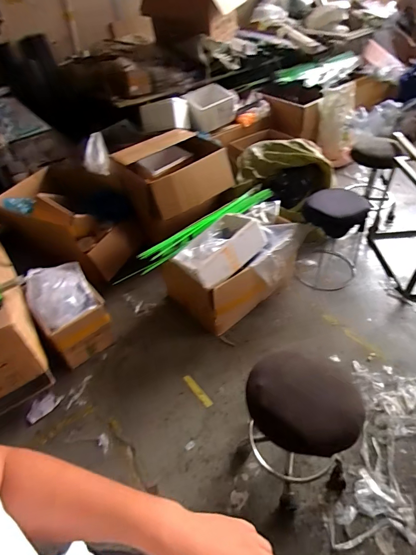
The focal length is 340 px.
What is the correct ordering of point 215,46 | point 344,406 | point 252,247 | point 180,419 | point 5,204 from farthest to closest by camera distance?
point 215,46, point 5,204, point 252,247, point 180,419, point 344,406

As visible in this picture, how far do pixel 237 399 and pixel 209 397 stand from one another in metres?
0.12

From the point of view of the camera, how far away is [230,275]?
150.4 cm

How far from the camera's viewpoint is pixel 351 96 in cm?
241.4

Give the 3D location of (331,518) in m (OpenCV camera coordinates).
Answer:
(0.397, 0.776, 1.092)

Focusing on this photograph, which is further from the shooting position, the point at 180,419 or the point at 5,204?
the point at 5,204

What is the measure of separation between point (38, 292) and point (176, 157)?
1.10 meters

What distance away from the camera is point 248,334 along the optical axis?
1.65m

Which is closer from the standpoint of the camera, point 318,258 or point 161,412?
point 161,412

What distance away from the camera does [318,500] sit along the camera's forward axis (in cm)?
112.9

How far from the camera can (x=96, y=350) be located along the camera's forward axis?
1598 mm

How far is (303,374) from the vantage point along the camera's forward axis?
951mm

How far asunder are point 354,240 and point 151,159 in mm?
1291

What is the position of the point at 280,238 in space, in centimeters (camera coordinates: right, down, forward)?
(35.0, -18.9, 162.4)

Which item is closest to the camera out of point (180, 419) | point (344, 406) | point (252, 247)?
point (344, 406)

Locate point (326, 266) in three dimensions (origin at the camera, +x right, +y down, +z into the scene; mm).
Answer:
(666, -61, 1905)

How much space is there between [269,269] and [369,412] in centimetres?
70.9

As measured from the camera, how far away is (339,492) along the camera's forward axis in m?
1.12

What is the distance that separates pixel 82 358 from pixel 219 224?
0.92m

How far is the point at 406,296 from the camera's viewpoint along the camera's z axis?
1685 mm

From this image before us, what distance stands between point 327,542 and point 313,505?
0.10m

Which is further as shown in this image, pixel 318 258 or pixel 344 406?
pixel 318 258

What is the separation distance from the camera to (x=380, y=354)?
4.933 feet
